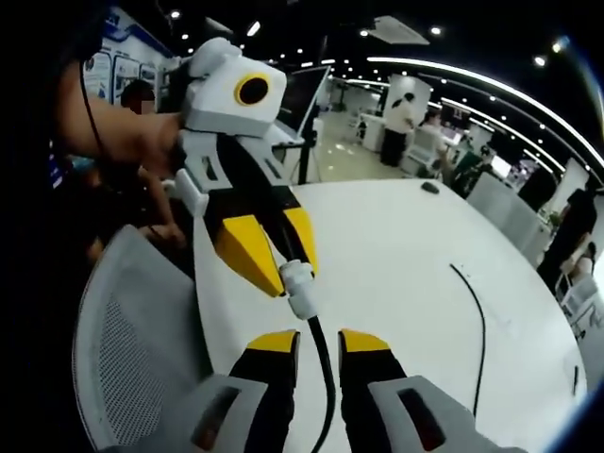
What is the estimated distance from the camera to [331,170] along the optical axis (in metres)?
2.784

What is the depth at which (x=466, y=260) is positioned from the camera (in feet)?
1.514

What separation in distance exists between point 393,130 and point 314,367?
12.046 ft

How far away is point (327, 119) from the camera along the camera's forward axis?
16.109ft

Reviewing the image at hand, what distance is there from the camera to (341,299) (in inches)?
13.13

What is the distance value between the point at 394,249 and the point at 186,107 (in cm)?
47.6

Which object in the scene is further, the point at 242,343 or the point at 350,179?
the point at 350,179

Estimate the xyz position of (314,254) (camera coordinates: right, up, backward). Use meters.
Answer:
(0.002, -0.013, -0.128)

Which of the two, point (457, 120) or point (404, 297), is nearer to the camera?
point (404, 297)

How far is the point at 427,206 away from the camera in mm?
676

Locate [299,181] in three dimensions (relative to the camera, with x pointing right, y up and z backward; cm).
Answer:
(-4.5, 21.4, -78.4)

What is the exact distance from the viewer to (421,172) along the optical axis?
9.448 ft

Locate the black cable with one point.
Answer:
(325, 364)

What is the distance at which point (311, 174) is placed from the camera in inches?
94.50

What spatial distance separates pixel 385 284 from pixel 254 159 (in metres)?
0.338

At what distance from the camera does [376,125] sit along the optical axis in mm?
3483

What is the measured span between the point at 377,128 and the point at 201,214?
424.8cm
